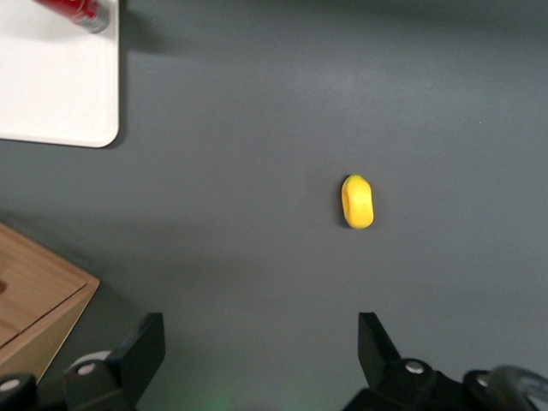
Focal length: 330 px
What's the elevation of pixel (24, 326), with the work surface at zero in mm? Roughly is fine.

Approx. 155 millimetres.

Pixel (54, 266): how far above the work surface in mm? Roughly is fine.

Approx. 30 millimetres.

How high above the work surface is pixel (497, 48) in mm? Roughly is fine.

Approx. 0 millimetres.

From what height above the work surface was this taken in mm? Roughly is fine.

Approx. 530 millimetres.

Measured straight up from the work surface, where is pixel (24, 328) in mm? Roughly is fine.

Approx. 158 millimetres.

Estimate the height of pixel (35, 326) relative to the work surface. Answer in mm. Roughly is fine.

Approx. 147 millimetres.

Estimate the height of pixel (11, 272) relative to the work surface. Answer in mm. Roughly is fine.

Approx. 88 millimetres.

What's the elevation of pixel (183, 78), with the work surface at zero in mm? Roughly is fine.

Approx. 0 millimetres.

